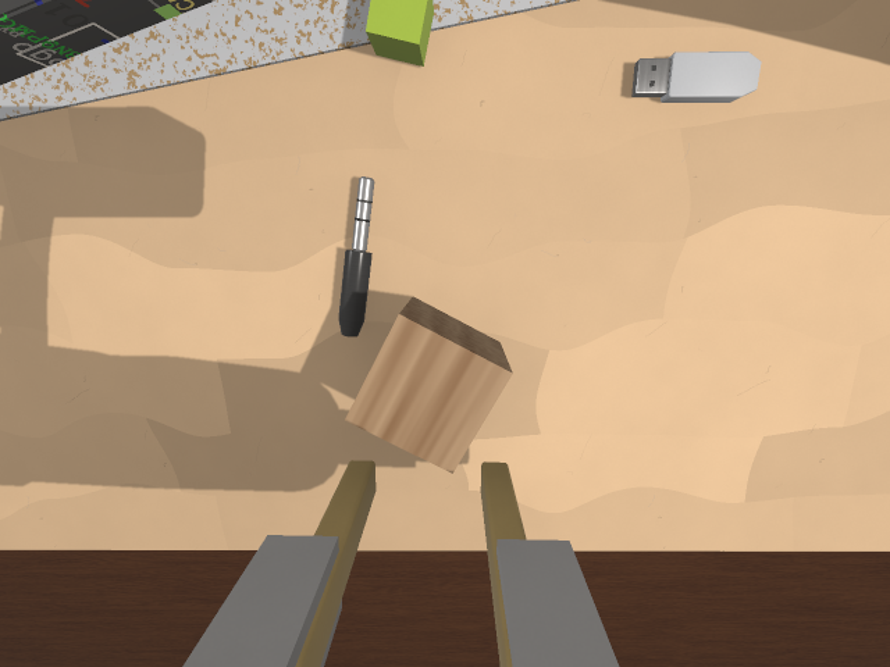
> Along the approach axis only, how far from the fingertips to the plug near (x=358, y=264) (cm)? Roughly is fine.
Still 1 cm.
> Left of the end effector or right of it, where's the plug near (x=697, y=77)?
Hmm, right.
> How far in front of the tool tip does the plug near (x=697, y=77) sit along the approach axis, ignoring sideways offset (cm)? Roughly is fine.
1 cm in the pointing direction.
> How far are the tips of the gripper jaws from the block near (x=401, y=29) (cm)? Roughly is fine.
About 17 cm from the block near (x=401, y=29).
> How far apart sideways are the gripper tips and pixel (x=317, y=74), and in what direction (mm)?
Just about 44 mm left.
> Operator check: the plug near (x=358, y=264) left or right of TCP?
Easy: left.
